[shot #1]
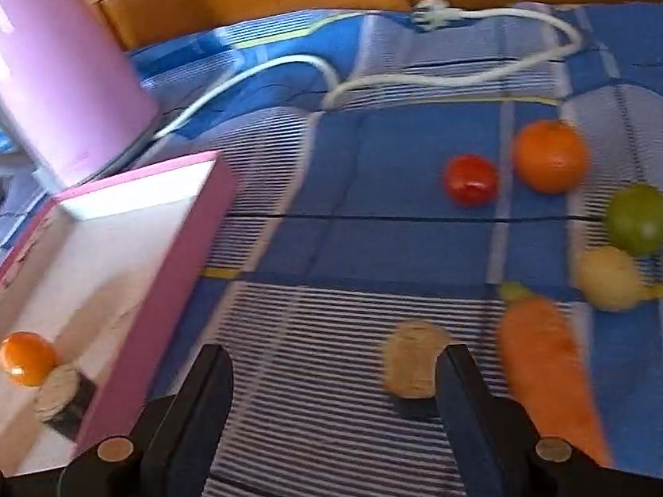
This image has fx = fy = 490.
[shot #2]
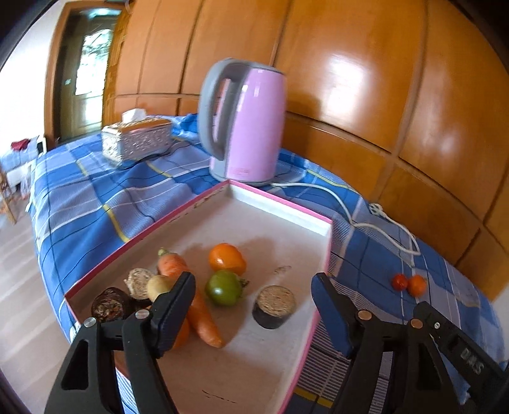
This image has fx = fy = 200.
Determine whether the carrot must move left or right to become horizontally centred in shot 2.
Right.

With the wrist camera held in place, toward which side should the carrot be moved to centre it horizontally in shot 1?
Left.

